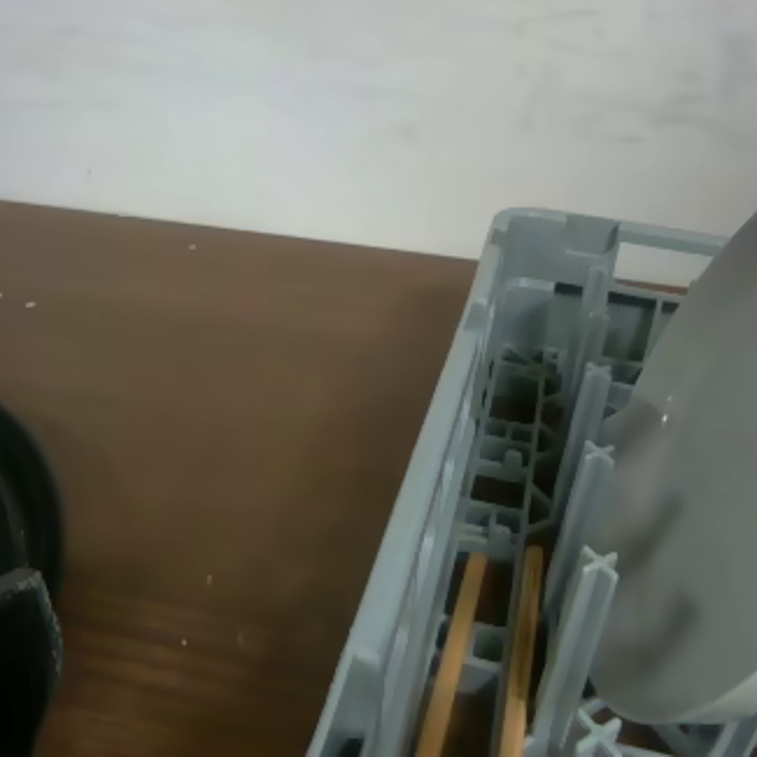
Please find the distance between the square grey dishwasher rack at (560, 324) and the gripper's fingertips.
The distance from the fingertips to the square grey dishwasher rack at (560, 324) is 0.38 m.
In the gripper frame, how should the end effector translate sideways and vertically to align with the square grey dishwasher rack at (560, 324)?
The in-plane displacement from the gripper axis to the square grey dishwasher rack at (560, 324) amounts to 0.09 m right and 0.11 m down.
